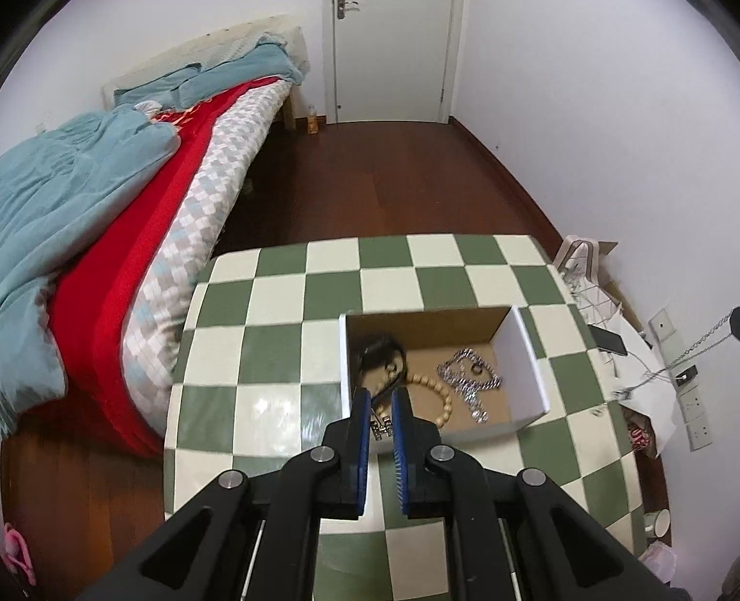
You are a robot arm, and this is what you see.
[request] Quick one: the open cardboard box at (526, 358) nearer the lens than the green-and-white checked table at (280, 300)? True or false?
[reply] true
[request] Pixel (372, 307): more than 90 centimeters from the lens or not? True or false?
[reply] false
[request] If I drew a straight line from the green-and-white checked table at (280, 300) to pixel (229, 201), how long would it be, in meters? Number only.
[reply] 0.380
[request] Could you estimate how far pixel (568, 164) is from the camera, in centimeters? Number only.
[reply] 91.2
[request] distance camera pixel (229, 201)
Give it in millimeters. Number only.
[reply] 600
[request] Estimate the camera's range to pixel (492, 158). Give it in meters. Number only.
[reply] 1.523
